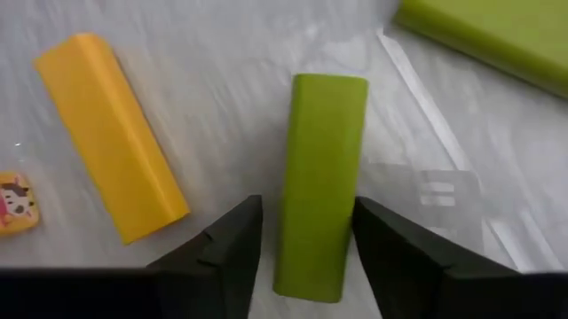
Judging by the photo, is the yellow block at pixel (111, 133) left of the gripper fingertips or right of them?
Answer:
left
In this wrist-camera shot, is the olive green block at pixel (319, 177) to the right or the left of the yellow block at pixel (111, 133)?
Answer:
right
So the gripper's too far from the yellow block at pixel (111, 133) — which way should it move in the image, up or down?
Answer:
up
